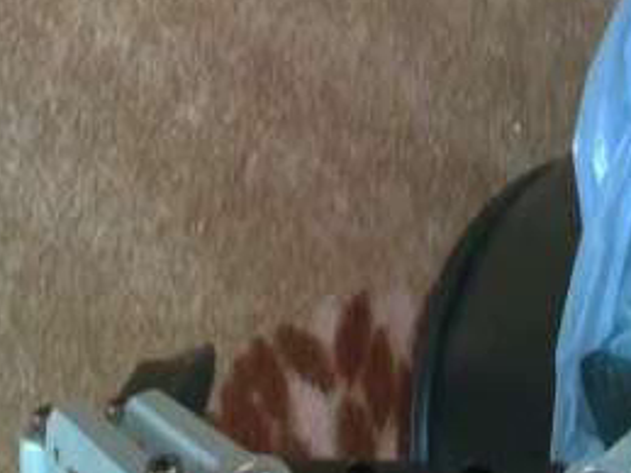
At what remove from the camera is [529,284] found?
1.264ft

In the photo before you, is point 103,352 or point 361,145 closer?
point 103,352

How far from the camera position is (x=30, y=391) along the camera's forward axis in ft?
1.20

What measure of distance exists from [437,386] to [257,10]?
171 millimetres

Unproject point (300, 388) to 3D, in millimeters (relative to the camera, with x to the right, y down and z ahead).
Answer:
(-6, 52, 385)

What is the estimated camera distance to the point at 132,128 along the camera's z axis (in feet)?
1.29

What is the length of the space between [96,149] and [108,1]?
6.0 cm

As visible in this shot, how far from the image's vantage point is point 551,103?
0.43 meters

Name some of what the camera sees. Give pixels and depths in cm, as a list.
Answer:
- black trash bin [495, 323]: 38.2 cm

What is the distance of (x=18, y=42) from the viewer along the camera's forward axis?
1.288ft

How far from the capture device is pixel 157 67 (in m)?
0.40

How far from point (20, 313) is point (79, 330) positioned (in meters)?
0.03

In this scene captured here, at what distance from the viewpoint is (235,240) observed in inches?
15.44

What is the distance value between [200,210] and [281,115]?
0.06 meters

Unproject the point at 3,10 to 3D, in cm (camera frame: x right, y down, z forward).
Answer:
(-15.4, -8.5, 39.4)

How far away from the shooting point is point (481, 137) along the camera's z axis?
1.380ft
